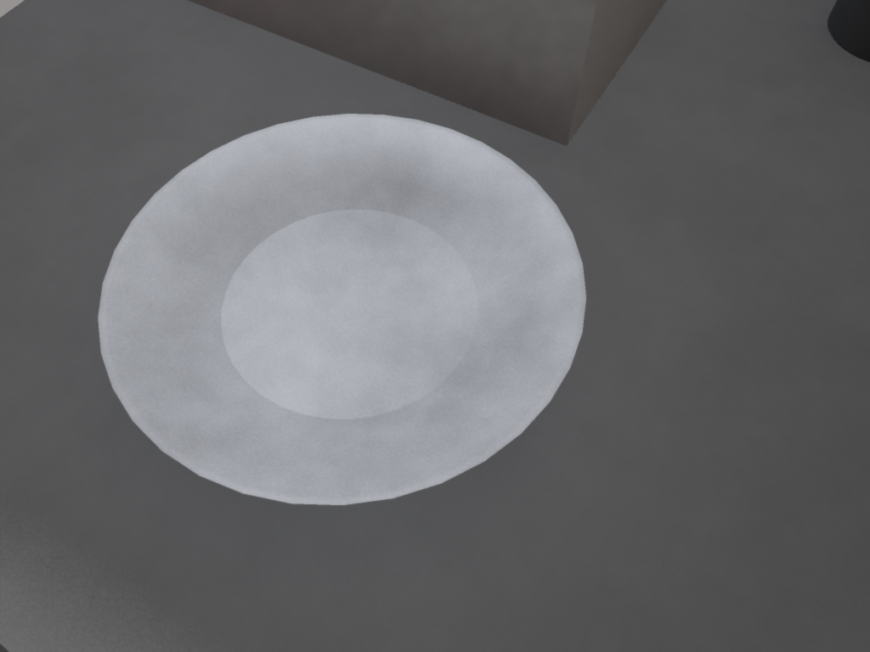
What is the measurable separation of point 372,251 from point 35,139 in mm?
176

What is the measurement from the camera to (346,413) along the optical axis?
0.256 metres

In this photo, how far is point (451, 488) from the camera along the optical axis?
9.65 inches

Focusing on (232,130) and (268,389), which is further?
(232,130)

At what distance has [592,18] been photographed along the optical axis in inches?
11.16

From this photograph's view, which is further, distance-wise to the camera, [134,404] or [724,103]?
[724,103]

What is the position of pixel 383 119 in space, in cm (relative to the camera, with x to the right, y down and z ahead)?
(-2.2, -9.0, 31.3)

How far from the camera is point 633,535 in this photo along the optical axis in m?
0.237

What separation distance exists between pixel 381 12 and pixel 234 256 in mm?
138

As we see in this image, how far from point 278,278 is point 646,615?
181 mm

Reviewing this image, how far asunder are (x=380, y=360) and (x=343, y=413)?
25mm

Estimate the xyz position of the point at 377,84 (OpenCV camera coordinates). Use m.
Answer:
(-0.029, -0.121, 0.362)

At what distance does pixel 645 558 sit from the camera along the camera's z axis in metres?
0.233

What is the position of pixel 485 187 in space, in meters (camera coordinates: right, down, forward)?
(0.021, -0.058, 0.300)

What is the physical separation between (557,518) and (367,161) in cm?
16.9

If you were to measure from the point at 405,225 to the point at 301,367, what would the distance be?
79mm

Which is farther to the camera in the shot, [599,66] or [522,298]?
[599,66]

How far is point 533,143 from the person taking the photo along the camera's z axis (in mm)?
339

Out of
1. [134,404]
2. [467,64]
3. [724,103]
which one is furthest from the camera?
[724,103]

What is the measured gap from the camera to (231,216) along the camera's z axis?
0.298 m

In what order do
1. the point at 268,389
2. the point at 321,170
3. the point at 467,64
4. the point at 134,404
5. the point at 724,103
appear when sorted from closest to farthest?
the point at 134,404, the point at 268,389, the point at 321,170, the point at 467,64, the point at 724,103

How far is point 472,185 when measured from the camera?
0.302 meters

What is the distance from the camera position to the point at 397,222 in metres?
0.306
